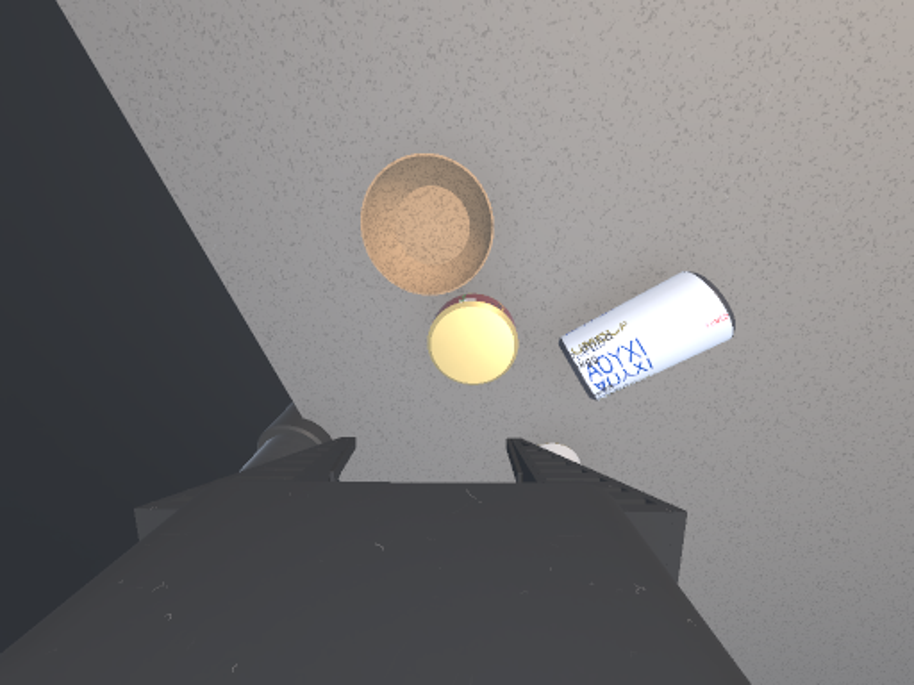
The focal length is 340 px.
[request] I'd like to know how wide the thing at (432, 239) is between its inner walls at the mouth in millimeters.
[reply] 106 millimeters.
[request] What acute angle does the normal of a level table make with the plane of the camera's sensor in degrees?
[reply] 67 deg.
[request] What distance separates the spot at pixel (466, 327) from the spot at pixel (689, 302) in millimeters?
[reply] 176 millimeters.
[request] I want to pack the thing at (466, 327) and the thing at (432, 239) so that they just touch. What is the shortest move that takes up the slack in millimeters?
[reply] 14 millimeters.
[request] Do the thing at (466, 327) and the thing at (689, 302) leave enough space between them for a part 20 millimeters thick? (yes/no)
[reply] Yes.
